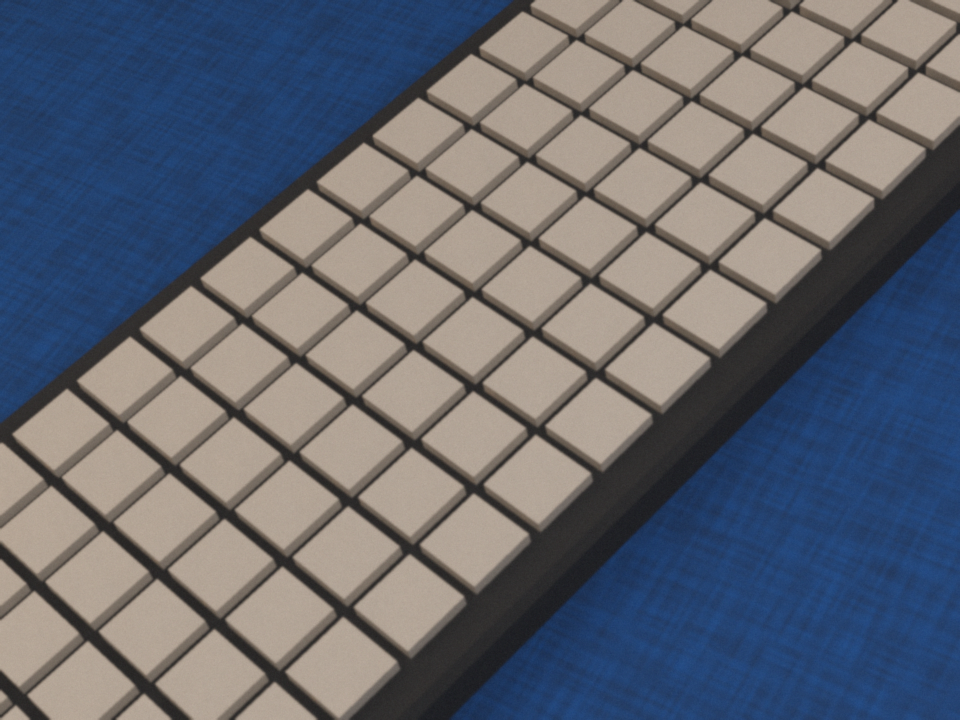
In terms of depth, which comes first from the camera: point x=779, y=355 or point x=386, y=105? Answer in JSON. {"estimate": "point x=779, y=355"}
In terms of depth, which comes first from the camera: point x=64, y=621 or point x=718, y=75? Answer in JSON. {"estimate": "point x=64, y=621"}
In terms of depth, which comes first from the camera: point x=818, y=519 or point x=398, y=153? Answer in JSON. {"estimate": "point x=818, y=519"}
